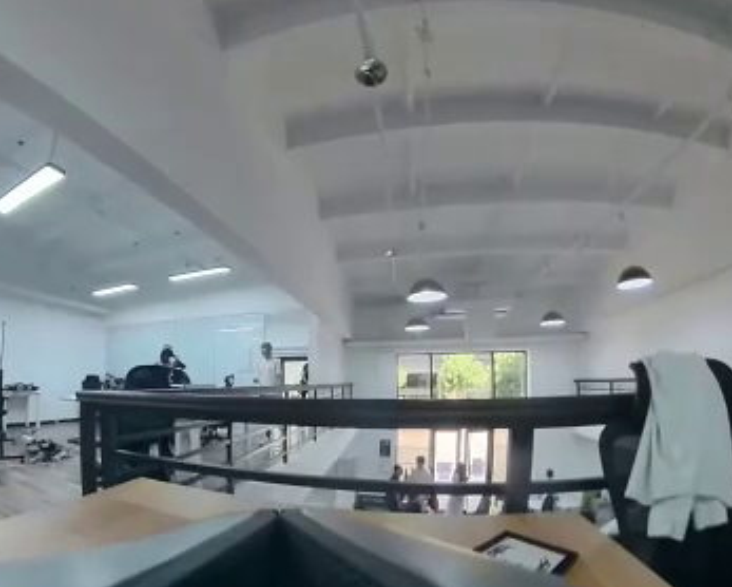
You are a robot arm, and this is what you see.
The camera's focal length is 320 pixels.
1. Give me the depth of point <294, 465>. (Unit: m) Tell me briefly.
Point <294, 465> is at a depth of 3.185 m.
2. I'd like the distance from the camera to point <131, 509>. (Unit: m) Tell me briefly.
The depth of point <131, 509> is 0.465 m.
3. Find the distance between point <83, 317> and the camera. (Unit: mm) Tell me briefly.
From the lens, point <83, 317> is about 4450 mm away.
